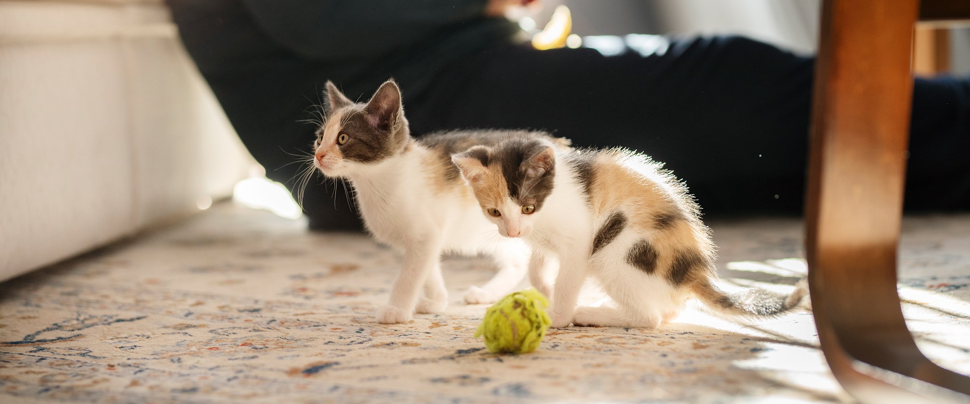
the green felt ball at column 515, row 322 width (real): 4.8 centimetres
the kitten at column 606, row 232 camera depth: 70.1 centimetres
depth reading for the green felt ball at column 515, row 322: 63.6 centimetres
